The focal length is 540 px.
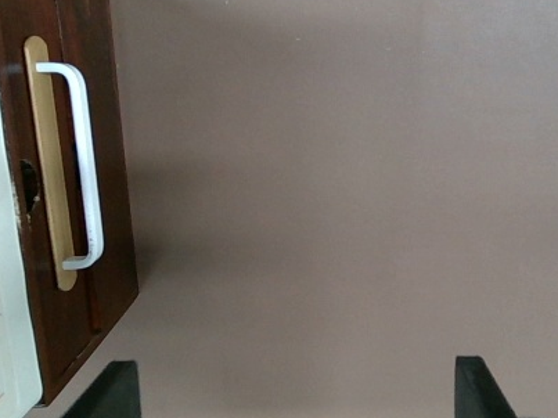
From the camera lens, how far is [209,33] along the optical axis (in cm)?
55.7

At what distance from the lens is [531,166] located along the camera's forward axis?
0.567m

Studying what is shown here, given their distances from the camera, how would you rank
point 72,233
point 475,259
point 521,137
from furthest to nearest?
1. point 475,259
2. point 521,137
3. point 72,233

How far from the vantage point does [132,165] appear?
0.605m

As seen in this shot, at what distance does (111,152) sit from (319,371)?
349 mm

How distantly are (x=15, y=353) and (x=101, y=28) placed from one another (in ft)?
1.014

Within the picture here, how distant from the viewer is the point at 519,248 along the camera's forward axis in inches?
23.44

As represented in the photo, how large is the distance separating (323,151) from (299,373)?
27.3 centimetres

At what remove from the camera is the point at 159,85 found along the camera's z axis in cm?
57.7

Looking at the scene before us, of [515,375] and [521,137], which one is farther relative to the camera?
[515,375]

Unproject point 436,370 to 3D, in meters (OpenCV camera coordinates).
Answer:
(0.192, 0.195, 0.648)

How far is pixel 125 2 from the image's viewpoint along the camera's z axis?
1.821ft

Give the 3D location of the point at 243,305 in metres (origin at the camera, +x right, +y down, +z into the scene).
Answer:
(-0.040, 0.111, 0.644)

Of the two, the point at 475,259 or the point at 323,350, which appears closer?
the point at 475,259

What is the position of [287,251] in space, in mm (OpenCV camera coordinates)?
(11, 47, 620)

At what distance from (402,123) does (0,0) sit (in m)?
0.378

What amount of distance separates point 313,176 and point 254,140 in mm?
76

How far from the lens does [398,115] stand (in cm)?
56.4

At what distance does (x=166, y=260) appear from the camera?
2.084 feet

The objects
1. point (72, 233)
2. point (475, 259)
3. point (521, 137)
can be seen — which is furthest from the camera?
point (475, 259)

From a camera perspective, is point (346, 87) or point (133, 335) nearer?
point (346, 87)

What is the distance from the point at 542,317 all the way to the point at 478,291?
8.5 centimetres

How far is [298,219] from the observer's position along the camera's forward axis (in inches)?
23.93
